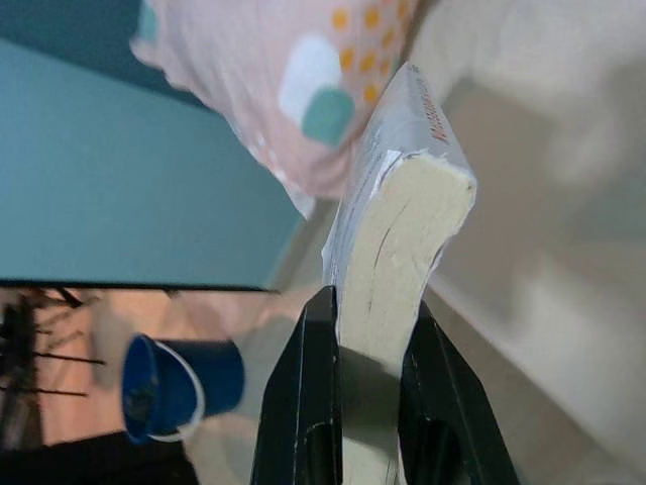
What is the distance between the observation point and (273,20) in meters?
0.324

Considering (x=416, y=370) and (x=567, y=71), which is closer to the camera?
(x=416, y=370)

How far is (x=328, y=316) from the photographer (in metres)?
0.083

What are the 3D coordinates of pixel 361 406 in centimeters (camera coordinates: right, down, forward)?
(0.8, 3.3, 8.0)

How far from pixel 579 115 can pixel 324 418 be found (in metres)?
0.262

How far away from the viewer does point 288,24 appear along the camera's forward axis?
0.319m

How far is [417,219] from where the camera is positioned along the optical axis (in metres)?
0.068

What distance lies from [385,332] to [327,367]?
0.012 metres

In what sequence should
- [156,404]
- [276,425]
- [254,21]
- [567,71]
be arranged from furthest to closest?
1. [156,404]
2. [254,21]
3. [567,71]
4. [276,425]

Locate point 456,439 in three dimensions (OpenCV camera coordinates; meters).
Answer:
(0.021, 0.031, 0.064)

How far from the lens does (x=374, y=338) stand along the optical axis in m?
0.075

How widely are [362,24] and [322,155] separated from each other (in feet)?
0.361

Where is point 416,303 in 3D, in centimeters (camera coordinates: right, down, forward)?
(1.7, 1.1, 7.2)

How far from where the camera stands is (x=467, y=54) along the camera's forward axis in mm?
315

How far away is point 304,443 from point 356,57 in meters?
0.323

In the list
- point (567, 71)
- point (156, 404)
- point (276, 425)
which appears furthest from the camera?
point (156, 404)

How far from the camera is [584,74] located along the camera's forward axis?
0.822 ft

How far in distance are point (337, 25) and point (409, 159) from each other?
0.953 feet

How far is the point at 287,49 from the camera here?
0.326 metres

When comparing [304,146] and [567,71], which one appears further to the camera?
[304,146]

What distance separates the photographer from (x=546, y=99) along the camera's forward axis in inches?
10.40

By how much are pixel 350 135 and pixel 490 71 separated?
0.410 ft

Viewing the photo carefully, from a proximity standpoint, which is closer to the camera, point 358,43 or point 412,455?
point 412,455
